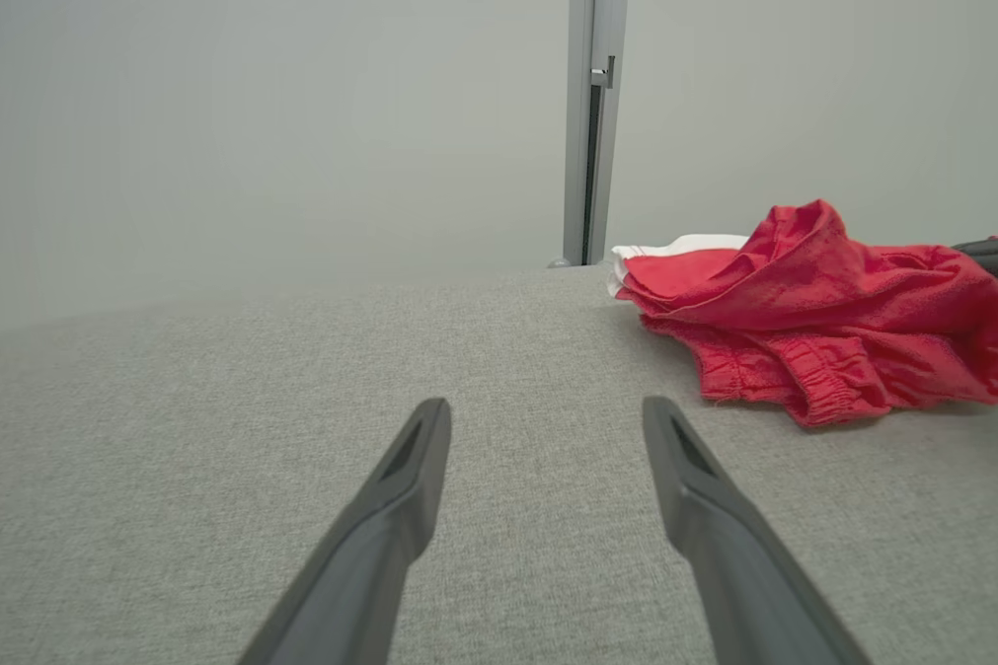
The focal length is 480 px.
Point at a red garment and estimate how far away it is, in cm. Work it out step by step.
Location: (831, 327)
Endpoints: (806, 205), (833, 422)
Size in the image = sqrt((833 - 806)^2 + (422 - 205)^2) = 219 px
True size: about 10.1 cm
Distance from the camera = focal length * true size / size in the image = 480 * 10.1 / 219 = 22.1 cm
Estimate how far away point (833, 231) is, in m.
0.212
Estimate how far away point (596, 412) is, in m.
0.238
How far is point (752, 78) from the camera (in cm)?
61.7
